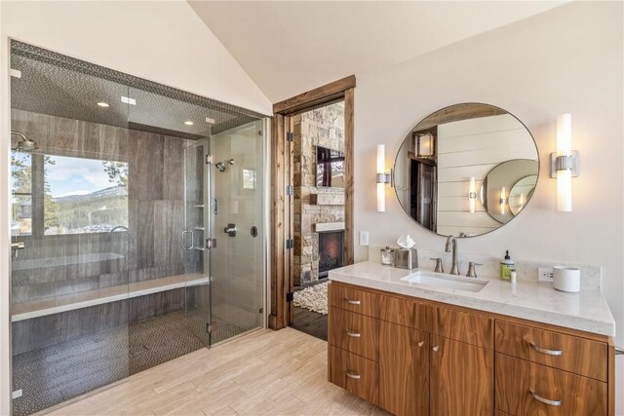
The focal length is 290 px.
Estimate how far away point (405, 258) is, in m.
2.197
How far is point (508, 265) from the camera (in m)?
1.824
